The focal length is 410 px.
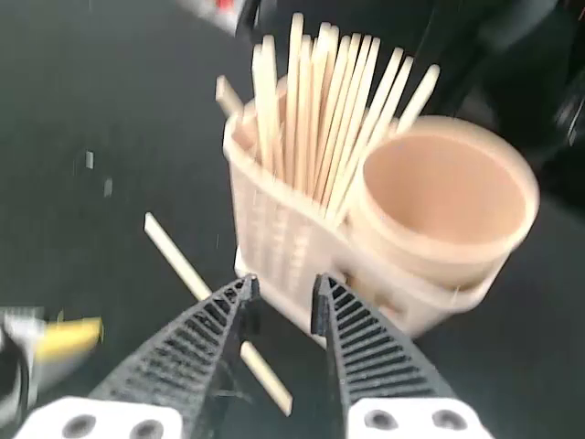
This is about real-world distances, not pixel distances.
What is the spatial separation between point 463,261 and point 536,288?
20.7 cm

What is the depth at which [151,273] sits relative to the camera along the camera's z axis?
0.325 meters

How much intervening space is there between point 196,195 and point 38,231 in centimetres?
12.8

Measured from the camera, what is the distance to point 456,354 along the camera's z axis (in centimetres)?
31.1

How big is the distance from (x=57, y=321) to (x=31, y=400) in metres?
0.054

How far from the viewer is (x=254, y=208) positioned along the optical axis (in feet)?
0.803

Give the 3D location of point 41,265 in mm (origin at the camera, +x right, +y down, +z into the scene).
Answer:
(-190, 40, 323)

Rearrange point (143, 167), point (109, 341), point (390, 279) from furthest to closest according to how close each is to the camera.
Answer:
point (143, 167), point (109, 341), point (390, 279)

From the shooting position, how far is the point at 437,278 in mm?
191

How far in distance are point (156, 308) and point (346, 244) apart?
0.176 meters

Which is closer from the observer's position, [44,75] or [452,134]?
[452,134]

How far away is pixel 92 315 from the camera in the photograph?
309 mm

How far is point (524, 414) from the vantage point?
0.294 metres

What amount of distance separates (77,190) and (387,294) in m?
0.275

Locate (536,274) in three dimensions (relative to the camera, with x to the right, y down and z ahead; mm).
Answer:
(204, 50, 341)

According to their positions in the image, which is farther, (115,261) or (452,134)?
(115,261)

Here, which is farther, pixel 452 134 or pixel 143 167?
pixel 143 167

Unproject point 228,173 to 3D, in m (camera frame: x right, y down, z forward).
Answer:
(-0.053, -0.036, 0.372)

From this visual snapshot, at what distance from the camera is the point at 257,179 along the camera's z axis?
220 mm

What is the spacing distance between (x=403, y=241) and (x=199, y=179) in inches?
8.93

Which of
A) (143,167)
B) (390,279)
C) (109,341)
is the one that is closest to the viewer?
(390,279)

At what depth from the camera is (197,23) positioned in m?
0.455

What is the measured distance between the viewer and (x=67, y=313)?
309 mm
